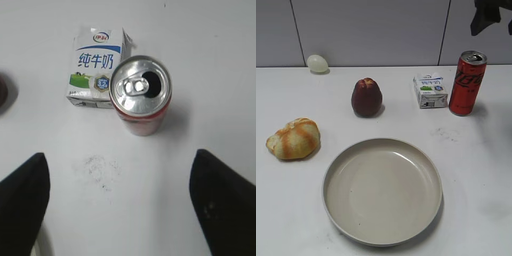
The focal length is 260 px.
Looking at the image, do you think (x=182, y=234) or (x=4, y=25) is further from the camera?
(x=4, y=25)

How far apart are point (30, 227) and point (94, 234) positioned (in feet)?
0.853

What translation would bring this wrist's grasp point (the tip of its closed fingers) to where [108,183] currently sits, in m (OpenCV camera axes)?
(-0.022, 0.052, 0.226)

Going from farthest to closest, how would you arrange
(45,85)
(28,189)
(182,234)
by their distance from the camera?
(45,85) → (182,234) → (28,189)

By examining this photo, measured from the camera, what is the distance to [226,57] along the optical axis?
0.360 m

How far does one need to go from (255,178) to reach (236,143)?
4.8 centimetres

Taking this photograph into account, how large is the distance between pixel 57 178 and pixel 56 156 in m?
0.029

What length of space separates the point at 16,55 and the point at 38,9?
7.9 cm

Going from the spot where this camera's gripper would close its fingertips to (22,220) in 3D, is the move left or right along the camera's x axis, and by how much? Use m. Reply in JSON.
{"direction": "left", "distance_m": 0.034}

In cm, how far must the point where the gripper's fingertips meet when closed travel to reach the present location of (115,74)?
12.3

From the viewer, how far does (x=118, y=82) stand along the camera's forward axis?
222 millimetres

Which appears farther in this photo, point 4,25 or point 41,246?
point 4,25

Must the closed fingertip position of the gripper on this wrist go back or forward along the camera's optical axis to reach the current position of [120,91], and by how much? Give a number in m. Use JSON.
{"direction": "forward", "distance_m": 0.099}

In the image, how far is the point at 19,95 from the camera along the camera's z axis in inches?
14.68

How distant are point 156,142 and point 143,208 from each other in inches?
3.40

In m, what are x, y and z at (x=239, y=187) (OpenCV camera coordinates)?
(0.036, 0.019, 0.087)

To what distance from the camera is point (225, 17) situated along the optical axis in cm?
36.9

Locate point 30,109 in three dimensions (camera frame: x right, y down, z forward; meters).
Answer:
(-0.139, -0.026, 0.369)

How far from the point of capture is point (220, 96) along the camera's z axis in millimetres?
353

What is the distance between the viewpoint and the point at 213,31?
0.367 m

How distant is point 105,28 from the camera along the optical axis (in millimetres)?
380

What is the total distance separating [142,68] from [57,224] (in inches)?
9.41

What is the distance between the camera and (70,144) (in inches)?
14.10

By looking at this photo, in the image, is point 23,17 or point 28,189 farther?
point 23,17

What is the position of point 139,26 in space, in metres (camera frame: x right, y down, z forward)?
(0.017, -0.147, 0.376)

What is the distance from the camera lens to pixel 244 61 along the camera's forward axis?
358 millimetres

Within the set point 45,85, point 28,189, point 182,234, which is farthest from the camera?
point 45,85
